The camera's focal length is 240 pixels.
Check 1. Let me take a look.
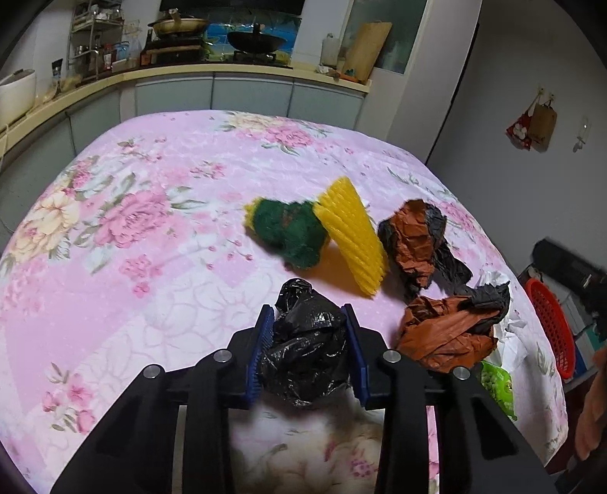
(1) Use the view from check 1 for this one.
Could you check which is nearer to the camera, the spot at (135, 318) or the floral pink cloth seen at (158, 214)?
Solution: The spot at (135, 318)
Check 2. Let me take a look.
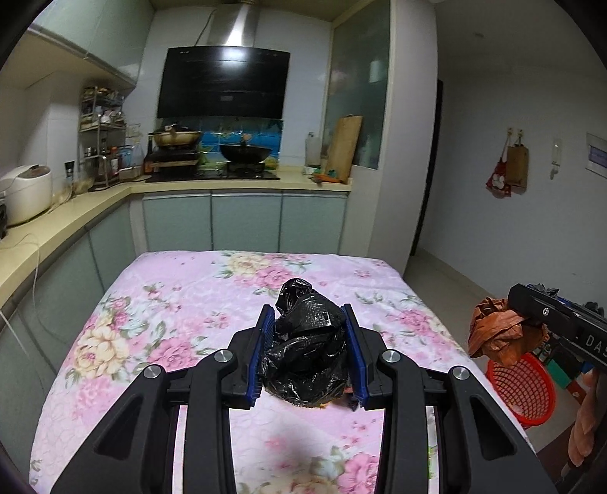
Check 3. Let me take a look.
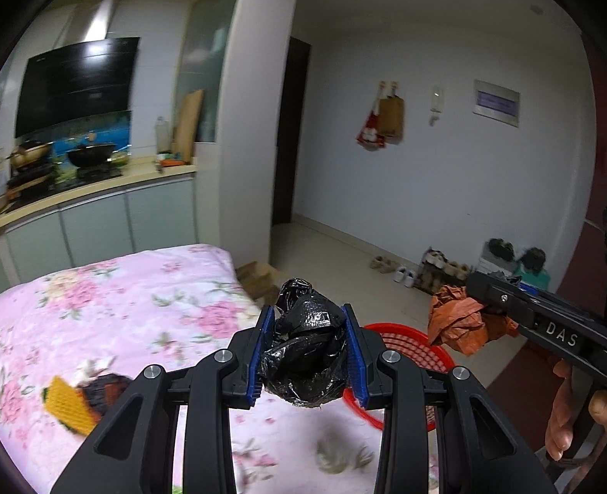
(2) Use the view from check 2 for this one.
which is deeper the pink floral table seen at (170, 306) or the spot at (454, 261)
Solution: The spot at (454, 261)
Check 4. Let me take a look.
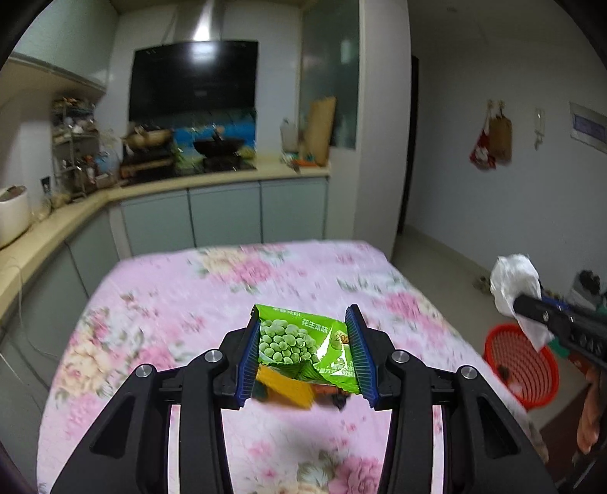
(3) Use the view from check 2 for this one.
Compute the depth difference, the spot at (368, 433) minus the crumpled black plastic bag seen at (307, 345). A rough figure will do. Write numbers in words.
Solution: Eleven centimetres
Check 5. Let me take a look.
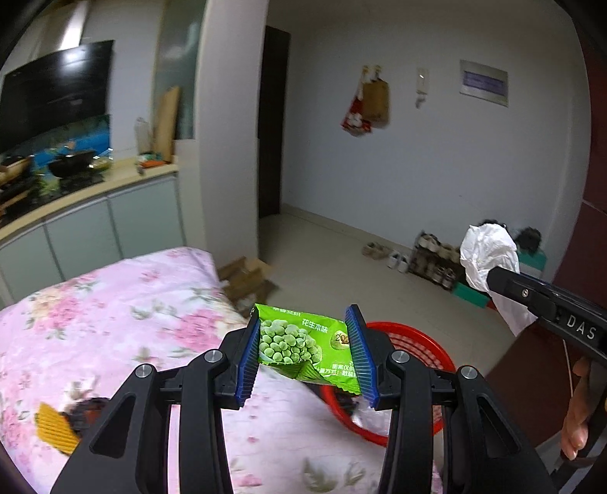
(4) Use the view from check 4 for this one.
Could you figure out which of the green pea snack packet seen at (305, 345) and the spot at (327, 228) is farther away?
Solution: The spot at (327, 228)
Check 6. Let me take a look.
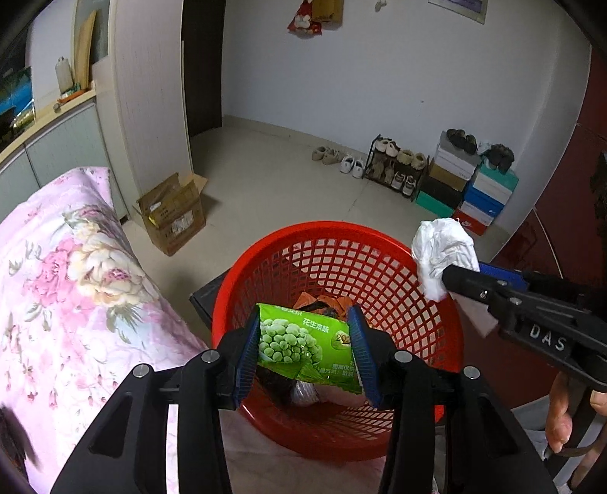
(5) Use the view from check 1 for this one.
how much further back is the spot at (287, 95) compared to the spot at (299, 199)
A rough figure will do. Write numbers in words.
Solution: Seventy centimetres
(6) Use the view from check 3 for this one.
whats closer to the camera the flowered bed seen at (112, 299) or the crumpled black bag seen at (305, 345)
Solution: The crumpled black bag
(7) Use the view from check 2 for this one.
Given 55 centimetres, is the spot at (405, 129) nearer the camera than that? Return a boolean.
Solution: False
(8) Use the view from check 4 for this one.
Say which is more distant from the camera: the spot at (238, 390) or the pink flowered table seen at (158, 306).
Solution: The pink flowered table seen at (158, 306)
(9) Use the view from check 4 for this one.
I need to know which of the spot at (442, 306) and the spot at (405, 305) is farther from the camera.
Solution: The spot at (442, 306)
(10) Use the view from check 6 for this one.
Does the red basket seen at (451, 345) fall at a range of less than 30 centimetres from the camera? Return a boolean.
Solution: True
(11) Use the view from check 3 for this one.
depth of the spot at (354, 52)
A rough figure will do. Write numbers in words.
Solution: One hundred sixty-one centimetres
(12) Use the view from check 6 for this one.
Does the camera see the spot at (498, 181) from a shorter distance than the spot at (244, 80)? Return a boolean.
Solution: True
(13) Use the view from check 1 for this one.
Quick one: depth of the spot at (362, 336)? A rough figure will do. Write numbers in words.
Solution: Nine centimetres
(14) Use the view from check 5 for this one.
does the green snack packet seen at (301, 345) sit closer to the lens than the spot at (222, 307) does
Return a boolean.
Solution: True
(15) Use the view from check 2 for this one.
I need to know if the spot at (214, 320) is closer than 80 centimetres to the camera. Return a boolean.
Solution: True
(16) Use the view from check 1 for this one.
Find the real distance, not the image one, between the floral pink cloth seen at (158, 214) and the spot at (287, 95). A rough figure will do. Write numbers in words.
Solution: One hundred one centimetres
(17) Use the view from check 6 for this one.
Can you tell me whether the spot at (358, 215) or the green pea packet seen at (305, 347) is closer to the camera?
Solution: The green pea packet seen at (305, 347)
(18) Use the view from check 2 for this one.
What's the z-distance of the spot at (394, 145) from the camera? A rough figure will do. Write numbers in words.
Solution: Ninety-nine centimetres
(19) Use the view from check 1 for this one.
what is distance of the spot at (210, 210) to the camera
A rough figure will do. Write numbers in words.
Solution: Twenty centimetres
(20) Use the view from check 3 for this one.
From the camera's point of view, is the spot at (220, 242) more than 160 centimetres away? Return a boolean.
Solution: False
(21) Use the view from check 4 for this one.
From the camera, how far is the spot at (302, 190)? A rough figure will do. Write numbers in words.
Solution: One hundred twenty-six centimetres
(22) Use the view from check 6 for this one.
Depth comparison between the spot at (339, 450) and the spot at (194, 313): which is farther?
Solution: The spot at (194, 313)
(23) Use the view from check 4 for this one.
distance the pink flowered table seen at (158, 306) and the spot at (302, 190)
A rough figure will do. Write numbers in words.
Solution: One hundred three centimetres
